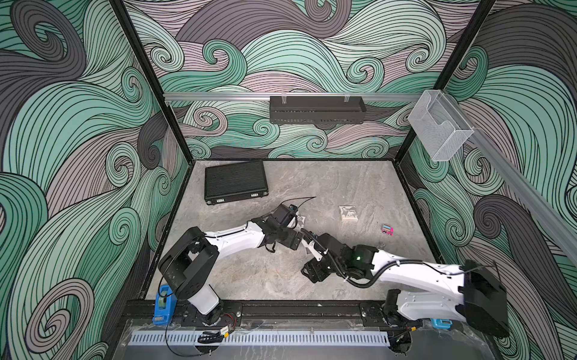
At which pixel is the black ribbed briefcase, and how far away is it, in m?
(242, 180), 1.047 m
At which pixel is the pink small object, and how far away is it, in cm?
(385, 229), 93.0 cm
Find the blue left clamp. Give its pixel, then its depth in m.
(165, 306), 0.733 m
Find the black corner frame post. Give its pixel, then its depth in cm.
(187, 151), 120.4 cm
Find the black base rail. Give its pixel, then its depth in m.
(242, 314), 0.751 m
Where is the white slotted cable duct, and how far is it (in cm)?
(135, 338), 70.8 cm
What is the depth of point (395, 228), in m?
0.965
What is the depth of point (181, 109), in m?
1.037
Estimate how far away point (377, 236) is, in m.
0.939
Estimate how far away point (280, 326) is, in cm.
72.4
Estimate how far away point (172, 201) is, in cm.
109.9
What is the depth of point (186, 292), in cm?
44.2
